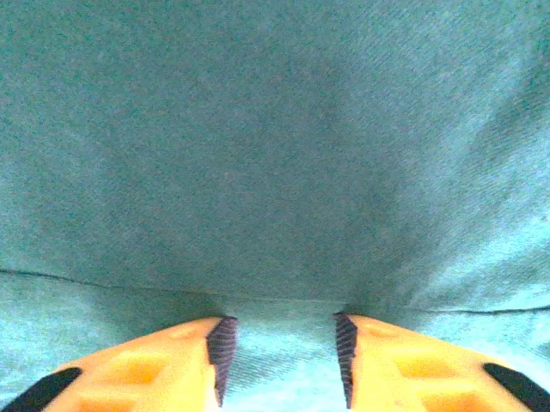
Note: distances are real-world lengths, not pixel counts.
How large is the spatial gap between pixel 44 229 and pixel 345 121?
0.064 meters

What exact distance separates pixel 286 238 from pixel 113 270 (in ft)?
0.130

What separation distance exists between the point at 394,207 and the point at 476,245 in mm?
22

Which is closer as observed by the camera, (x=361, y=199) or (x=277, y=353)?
(x=361, y=199)

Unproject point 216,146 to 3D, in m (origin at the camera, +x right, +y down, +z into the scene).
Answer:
(-0.011, -0.011, 0.063)

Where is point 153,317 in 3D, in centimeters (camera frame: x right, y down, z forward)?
(-3.1, 2.8, 8.4)

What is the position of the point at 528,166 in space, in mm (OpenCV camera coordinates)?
(49, -8, 65)

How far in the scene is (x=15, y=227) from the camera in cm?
6.8

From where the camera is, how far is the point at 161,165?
6.4 cm

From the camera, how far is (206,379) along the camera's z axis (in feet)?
0.250

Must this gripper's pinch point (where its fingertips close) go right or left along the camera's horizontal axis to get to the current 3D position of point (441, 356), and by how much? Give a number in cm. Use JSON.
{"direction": "right", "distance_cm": 3.2}

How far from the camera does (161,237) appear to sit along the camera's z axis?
72 millimetres

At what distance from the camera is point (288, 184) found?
6.7 centimetres

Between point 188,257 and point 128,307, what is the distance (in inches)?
0.90

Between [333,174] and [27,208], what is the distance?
0.199ft

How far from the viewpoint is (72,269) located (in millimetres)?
75

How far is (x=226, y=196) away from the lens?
0.068m

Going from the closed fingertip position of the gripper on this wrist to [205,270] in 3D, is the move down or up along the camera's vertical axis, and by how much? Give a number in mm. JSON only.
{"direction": "up", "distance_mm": 20}

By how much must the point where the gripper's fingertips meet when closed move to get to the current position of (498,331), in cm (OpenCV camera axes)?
(6.2, 0.1, 0.2)

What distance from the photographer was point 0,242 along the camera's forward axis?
0.070 metres

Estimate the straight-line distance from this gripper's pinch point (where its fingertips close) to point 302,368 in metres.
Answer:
0.014

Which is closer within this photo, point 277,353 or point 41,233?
point 41,233

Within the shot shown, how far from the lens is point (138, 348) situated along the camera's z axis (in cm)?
7.1
